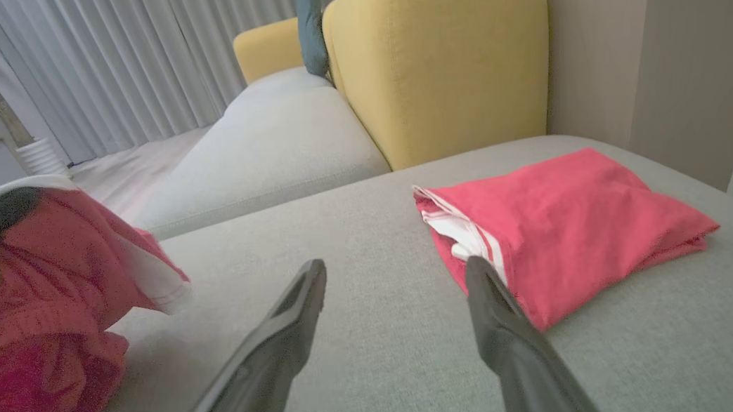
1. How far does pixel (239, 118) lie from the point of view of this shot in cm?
Roughly 138.0 cm.
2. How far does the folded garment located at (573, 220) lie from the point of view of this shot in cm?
Roughly 27.4 cm.
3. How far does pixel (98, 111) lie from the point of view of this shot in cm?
Roughly 353.8 cm.
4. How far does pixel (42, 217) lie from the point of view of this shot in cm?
Roughly 21.8 cm.
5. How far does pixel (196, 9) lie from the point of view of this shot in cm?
Roughly 333.7 cm.
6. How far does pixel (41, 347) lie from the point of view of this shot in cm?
Roughly 21.1 cm.
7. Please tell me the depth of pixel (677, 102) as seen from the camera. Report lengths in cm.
50.3 cm or so.
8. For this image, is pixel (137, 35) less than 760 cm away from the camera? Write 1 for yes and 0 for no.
1
